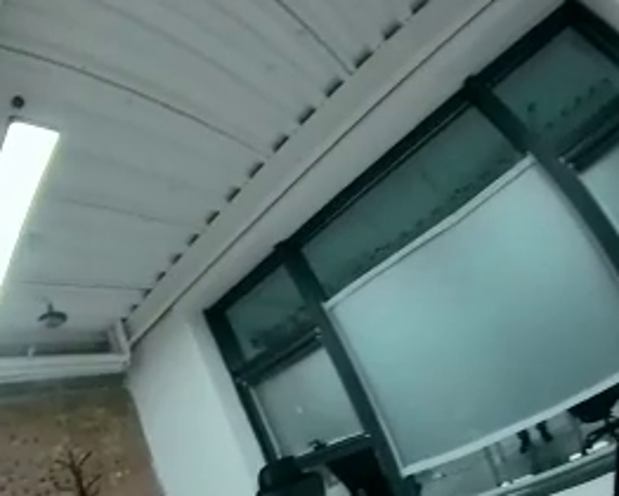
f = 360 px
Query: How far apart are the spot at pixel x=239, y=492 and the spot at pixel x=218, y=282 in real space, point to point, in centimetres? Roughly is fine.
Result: Straight line: 175 centimetres.
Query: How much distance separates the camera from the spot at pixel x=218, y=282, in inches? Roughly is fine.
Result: Looks like 117 inches.
